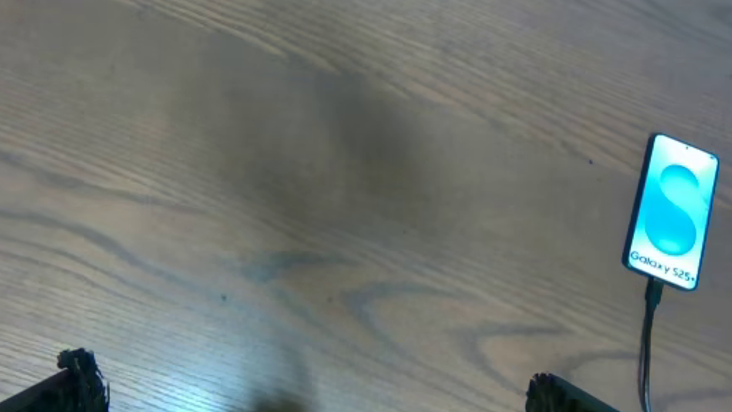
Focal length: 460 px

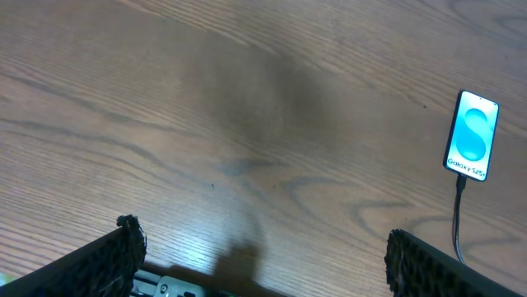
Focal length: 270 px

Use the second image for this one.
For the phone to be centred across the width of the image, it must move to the left.
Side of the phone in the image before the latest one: right.
